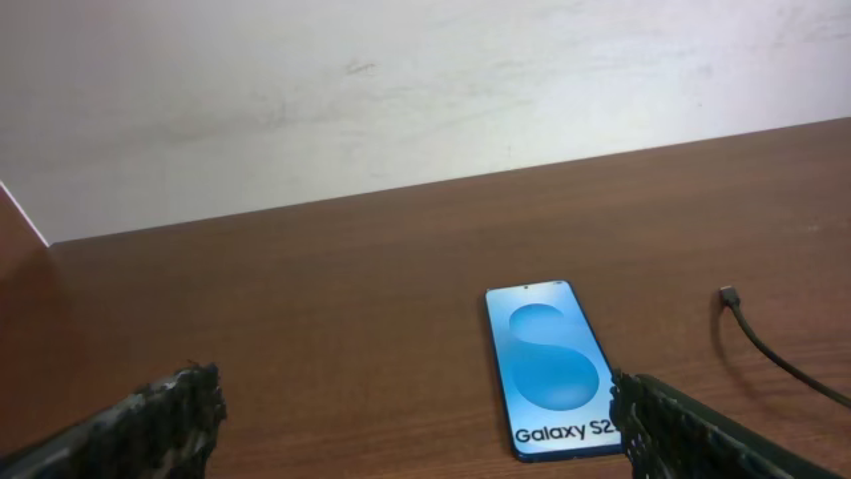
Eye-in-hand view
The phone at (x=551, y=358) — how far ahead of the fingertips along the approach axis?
17.0 cm in the pointing direction.

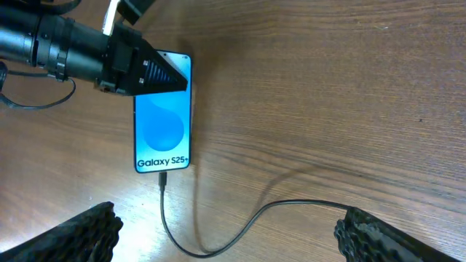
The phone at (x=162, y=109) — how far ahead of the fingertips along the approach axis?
21.9 cm in the pointing direction.

